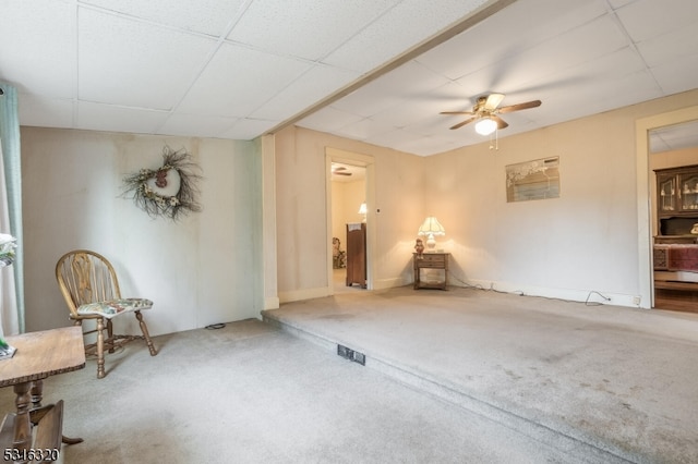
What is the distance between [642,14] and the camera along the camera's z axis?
2.35 metres

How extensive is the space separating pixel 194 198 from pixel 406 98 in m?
2.74

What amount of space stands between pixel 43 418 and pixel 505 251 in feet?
17.8

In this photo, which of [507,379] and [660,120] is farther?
[660,120]

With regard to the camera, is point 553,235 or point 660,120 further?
point 553,235

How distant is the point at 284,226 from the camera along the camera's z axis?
4543 millimetres

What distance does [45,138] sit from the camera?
10.6 ft

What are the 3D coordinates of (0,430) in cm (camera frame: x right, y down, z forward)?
(-158, 90, 150)

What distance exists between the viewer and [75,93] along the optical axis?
8.56ft

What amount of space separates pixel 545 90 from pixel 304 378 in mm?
3771

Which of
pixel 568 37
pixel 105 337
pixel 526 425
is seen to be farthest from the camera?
pixel 105 337

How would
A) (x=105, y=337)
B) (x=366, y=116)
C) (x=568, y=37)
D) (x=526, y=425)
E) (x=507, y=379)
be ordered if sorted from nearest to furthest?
(x=526, y=425) < (x=507, y=379) < (x=568, y=37) < (x=105, y=337) < (x=366, y=116)

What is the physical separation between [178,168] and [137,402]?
2576mm

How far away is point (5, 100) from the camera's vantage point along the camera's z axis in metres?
2.43

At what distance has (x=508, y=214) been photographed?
5223 mm

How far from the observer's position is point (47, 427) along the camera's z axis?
61.7 inches

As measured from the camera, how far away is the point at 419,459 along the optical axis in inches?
63.7

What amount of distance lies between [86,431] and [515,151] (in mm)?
5745

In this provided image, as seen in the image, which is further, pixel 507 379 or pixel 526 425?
pixel 507 379

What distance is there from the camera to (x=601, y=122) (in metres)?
4.30

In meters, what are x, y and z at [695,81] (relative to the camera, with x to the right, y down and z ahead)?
(3.62, -1.58, 3.46)

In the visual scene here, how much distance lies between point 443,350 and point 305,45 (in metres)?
2.43

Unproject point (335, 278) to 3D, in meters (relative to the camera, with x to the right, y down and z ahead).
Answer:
(-0.30, 1.01, 7.18)
